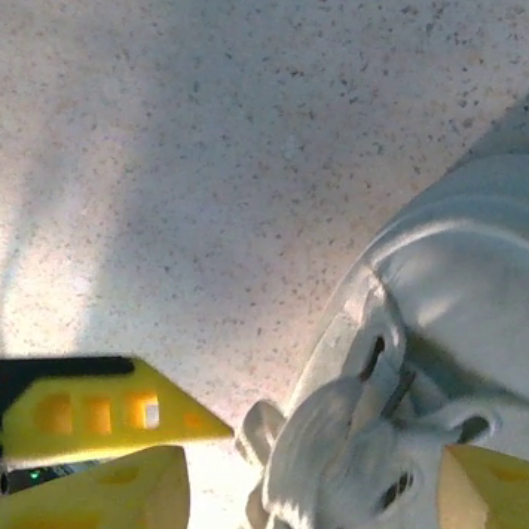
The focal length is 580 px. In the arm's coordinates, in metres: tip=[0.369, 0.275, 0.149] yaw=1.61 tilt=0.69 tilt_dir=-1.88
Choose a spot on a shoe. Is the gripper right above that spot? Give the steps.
Shoe: at (525, 268)
Spot straight below the gripper: (503, 323)
Offset right in the picture ≈ 0.004 m
Offset up in the picture ≈ 0.017 m
Picture right, in the arm's axes = (cos(yaw), sin(yaw)) = (cos(1.61), sin(1.61)) = (-0.039, 0.999)
Picture up, in the arm's axes = (-sin(yaw), cos(yaw)) = (-0.999, -0.039)
Move = offset right * picture right + offset up * picture up = 0.004 * (-0.039, 0.999) + 0.017 * (-0.999, -0.039) = (-0.017, 0.003) m
Target = tip + move = (0.369, 0.275) + (-0.017, 0.003) = (0.352, 0.278) m
Length of the move = sqrt((-0.017)^2 + 0.003^2) = 0.017 m
Lined up (within 0.02 m)? 0.017 < 0.02, so yes
